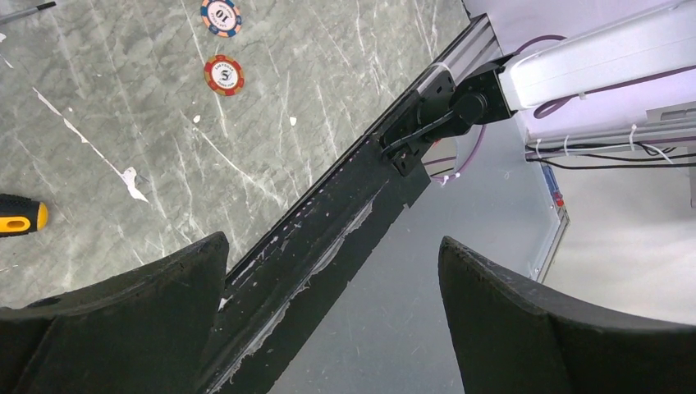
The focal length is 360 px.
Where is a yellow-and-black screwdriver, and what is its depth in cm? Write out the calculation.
Position in the image: (20, 215)
Edges: (24, 197), (24, 234)
Size in pixels = 234 - 197 = 37 px
Actual size ≈ 2.6 cm
Distance = focal length * actual size / size in pixels = 360 * 2.6 / 37 = 25.3 cm
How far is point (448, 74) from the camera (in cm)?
58.2
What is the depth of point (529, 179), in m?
0.772
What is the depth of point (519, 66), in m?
0.390
